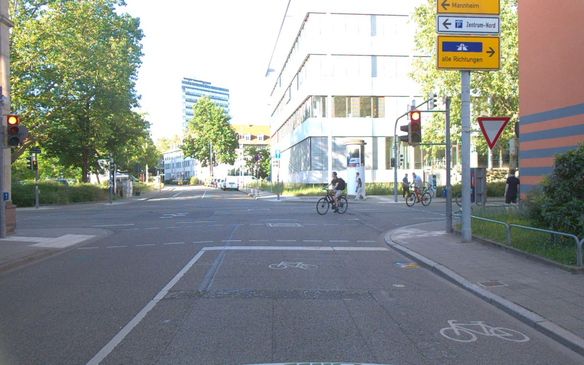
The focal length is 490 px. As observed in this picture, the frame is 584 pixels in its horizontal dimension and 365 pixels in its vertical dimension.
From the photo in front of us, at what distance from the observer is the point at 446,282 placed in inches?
307

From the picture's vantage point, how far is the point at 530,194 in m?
11.4

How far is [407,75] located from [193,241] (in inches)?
1248

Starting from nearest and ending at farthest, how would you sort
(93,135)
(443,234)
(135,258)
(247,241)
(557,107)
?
1. (135,258)
2. (247,241)
3. (443,234)
4. (557,107)
5. (93,135)

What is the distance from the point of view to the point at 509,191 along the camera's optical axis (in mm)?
18645

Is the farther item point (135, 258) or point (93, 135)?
point (93, 135)

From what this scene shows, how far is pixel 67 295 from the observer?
710 centimetres

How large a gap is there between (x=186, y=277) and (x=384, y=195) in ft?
104

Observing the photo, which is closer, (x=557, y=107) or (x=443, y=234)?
(x=443, y=234)

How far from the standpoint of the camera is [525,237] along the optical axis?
32.6 feet

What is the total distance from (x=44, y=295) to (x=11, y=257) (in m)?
3.66

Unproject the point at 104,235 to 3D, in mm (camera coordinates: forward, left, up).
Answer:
(15235, 5764, -1557)

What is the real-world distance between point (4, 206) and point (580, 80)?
16.6 meters

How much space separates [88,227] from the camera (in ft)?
57.8

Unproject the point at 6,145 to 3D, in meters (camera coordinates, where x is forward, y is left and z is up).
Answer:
(13.83, 7.96, 0.98)

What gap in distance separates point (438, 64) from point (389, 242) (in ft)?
14.2

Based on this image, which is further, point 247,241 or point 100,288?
point 247,241

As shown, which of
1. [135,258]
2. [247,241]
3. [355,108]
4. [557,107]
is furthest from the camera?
[355,108]

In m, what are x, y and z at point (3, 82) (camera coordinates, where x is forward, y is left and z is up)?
(14.18, 8.24, 2.74)

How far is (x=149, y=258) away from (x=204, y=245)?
1674 millimetres

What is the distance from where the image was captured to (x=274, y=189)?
4979 cm

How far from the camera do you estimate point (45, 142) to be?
3679 cm

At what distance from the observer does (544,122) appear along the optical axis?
625 inches
